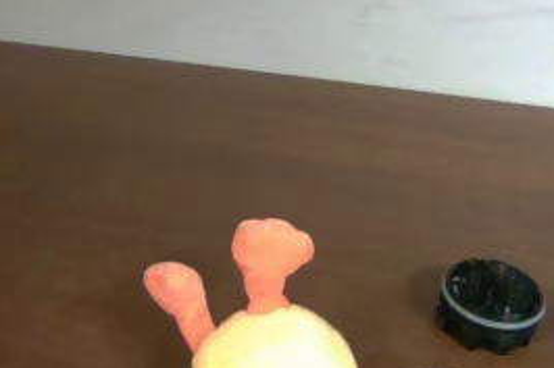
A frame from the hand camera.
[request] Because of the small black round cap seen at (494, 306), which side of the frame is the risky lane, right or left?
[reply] Right
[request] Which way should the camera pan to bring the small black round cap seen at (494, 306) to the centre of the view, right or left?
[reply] Right
